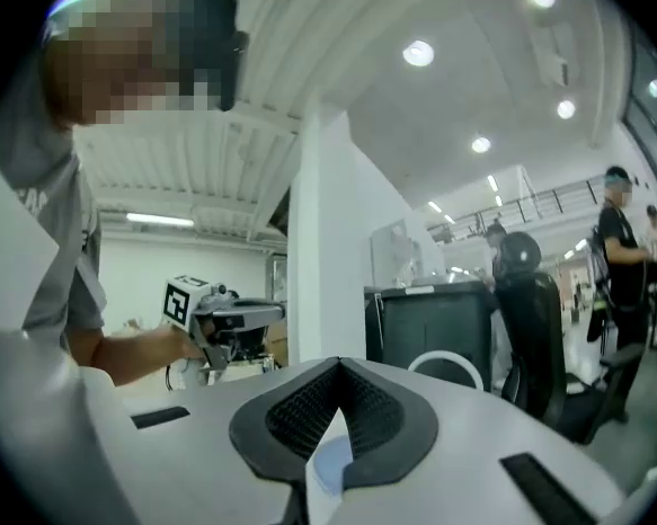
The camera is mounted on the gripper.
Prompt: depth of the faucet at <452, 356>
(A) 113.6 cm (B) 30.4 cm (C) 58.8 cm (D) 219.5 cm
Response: (B) 30.4 cm

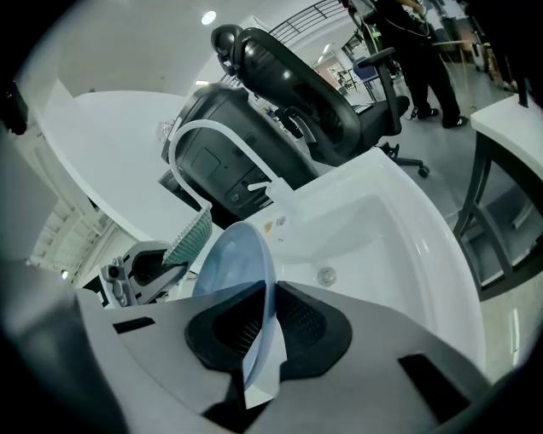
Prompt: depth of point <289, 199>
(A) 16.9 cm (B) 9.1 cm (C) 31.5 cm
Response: (C) 31.5 cm

